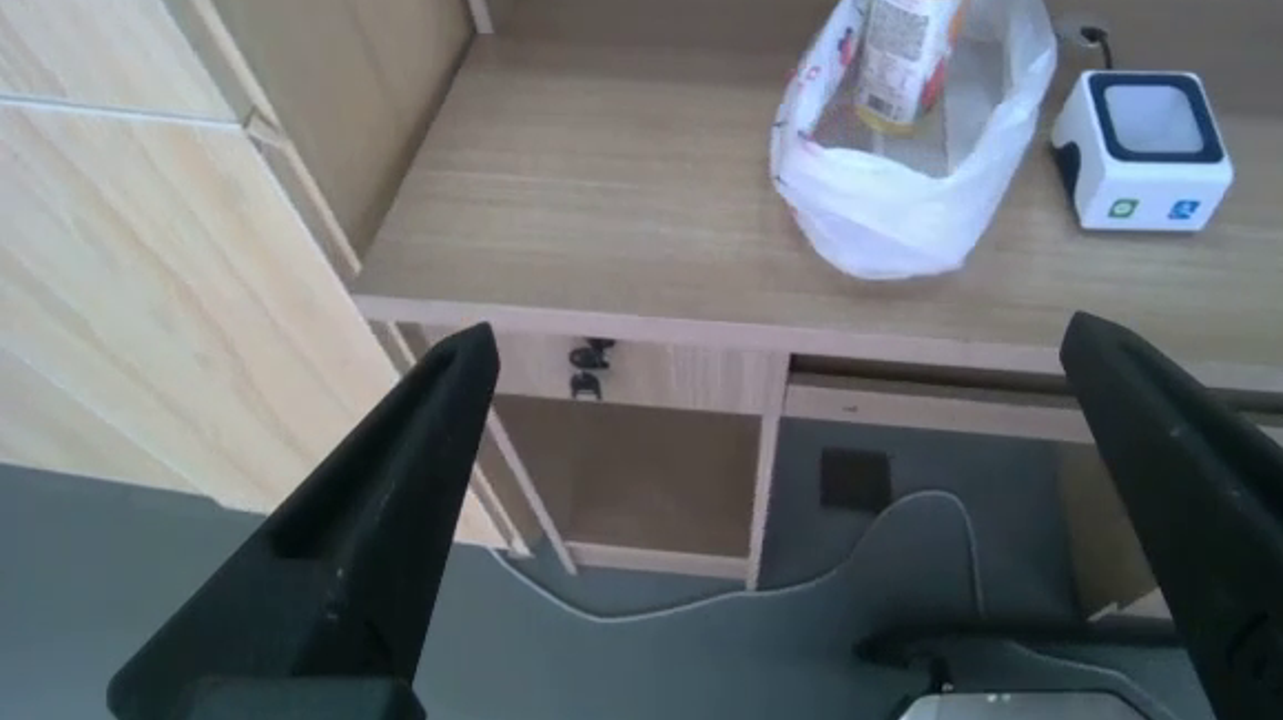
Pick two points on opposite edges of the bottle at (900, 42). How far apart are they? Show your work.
Actual size ≈ 6.5 cm
Opposite edges: (866, 37), (949, 51)
Apparent size = √((949 - 866)² + (51 - 37)²) = 84 px
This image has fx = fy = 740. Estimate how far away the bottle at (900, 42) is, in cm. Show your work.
Distance from the camera = focal length · actual size / apparent size = 740 · 6.5 / 84 = 57.3 cm
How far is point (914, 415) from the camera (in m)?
0.623
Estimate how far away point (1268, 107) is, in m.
0.654
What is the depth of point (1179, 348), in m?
0.506
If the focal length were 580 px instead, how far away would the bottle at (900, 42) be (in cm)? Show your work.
Distance from the camera = focal length · actual size / apparent size = 580 · 6.5 / 84 = 44.9 cm
